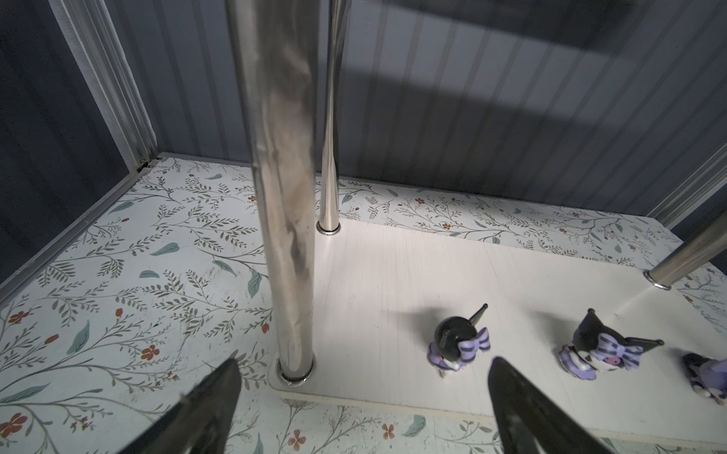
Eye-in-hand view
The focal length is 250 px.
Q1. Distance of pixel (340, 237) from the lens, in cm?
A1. 31.6 cm

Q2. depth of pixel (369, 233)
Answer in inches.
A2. 13.0 in

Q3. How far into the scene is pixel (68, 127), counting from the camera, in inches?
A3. 15.1 in

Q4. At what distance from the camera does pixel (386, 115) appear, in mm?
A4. 492 mm

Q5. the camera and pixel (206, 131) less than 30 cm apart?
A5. nope

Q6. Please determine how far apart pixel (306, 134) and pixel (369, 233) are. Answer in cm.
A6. 24.9 cm

